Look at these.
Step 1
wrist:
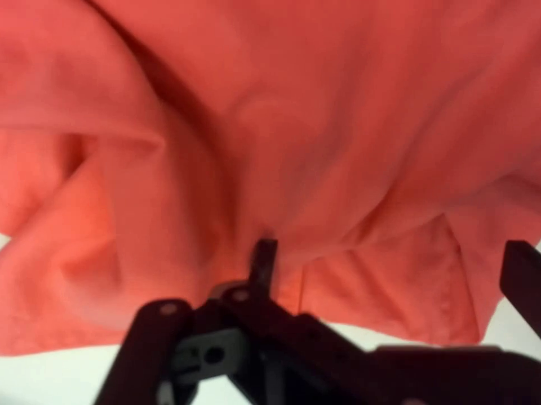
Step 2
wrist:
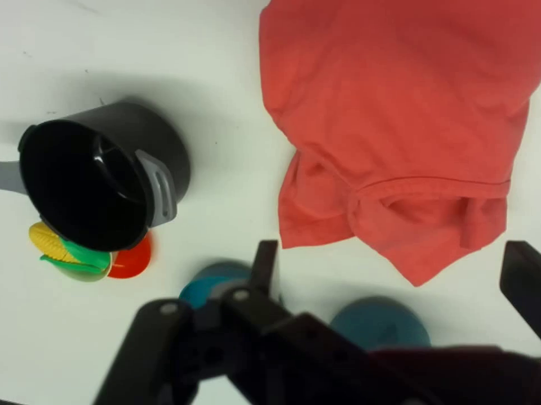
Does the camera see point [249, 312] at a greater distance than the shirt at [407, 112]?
no

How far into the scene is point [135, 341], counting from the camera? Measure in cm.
10.0 centimeters

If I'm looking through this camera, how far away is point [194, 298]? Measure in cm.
45.0 centimeters

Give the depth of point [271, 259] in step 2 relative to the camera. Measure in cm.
14.0 centimeters

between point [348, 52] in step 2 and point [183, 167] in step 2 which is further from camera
point [183, 167] in step 2

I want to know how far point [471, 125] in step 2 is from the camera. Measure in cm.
29.3 centimeters

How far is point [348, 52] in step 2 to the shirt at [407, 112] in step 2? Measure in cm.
6.3 centimeters

